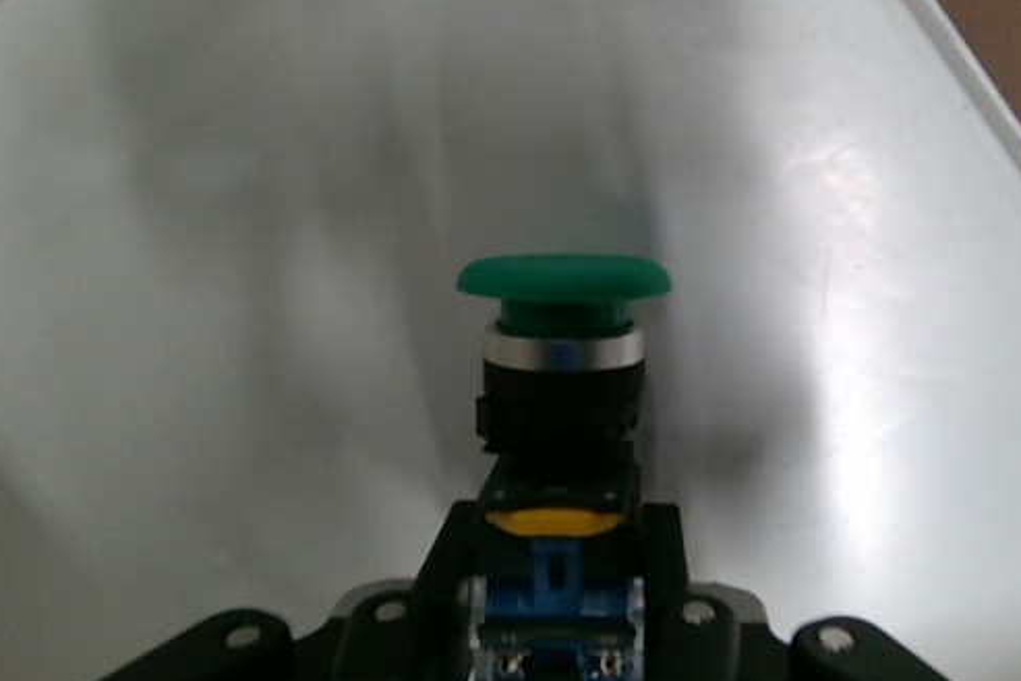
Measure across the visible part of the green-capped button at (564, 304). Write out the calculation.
Real size: about 1.4 cm
Endpoints: (564, 255), (564, 336)
Size in pixels = 336 - 255 = 81 px
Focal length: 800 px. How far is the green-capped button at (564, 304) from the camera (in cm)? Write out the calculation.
Depth = focal length * real size / size in pixels = 800 * 1.4 / 81 = 13.8 cm
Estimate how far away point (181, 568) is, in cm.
18.1
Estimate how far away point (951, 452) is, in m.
0.167
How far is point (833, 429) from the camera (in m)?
0.169
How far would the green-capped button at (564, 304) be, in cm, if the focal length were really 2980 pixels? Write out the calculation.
Depth = focal length * real size / size in pixels = 2980 * 1.4 / 81 = 51.5 cm
